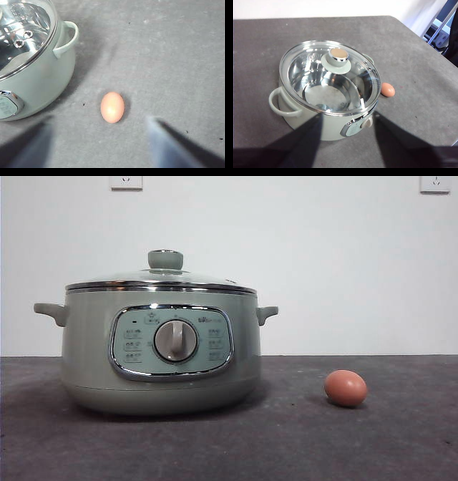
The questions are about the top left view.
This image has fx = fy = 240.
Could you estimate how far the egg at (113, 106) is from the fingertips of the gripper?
around 29.7 centimetres
